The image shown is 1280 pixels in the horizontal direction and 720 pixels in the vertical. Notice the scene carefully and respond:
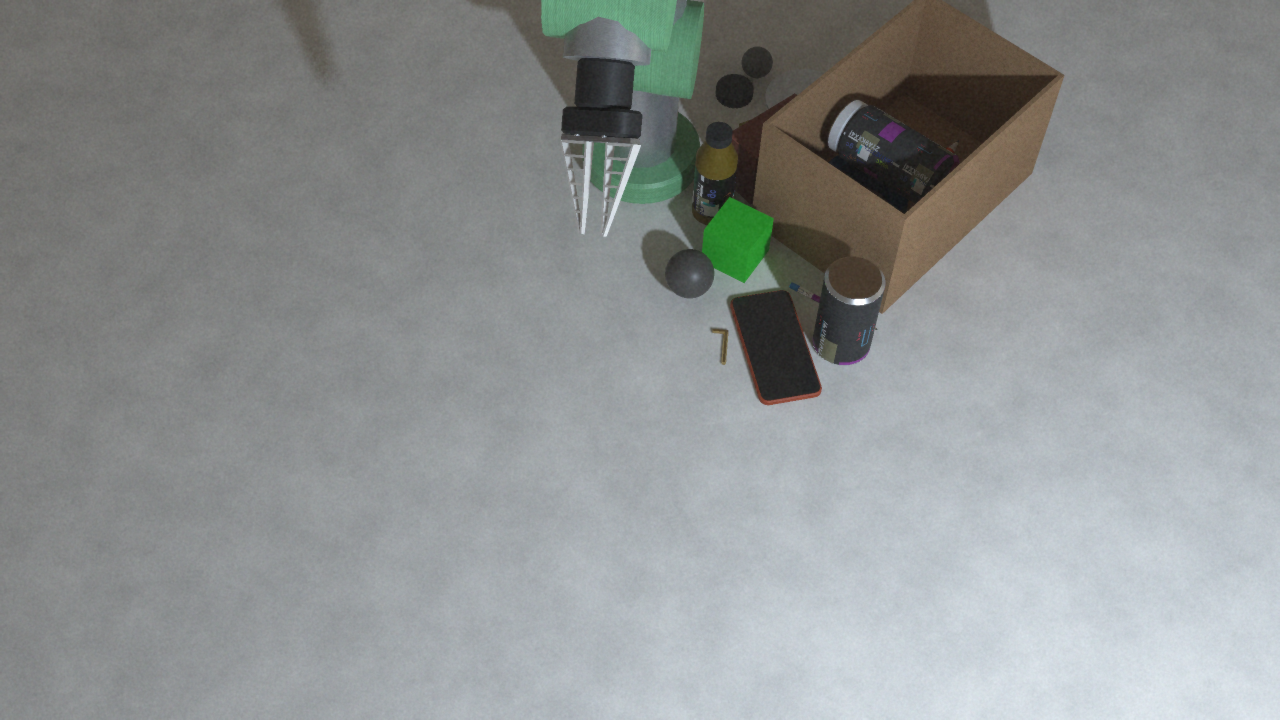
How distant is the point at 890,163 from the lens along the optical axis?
1919 mm

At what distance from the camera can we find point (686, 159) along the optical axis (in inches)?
79.22

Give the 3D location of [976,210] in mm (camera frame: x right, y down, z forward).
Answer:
(397, -176, 1973)

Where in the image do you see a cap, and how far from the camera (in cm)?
(734,91), 210.9 cm

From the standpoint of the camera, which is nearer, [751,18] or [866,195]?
[866,195]

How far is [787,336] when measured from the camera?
189.9cm

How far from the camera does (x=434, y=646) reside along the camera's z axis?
1677 mm

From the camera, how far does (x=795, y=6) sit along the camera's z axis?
7.281ft

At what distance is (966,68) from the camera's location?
2022mm

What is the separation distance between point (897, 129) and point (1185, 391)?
0.439m

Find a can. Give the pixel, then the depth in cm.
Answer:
(848, 310), 179.9 cm

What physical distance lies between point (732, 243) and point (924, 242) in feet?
0.711

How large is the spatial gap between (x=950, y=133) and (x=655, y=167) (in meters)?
0.384

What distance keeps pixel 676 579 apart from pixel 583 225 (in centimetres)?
38.2

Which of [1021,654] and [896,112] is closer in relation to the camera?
[1021,654]

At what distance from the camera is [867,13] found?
2.215 meters

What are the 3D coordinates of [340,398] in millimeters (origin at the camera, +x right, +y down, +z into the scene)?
(-330, 42, 1844)

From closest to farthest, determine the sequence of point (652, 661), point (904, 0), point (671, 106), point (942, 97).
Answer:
point (652, 661), point (671, 106), point (942, 97), point (904, 0)

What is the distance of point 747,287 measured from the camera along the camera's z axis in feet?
6.390
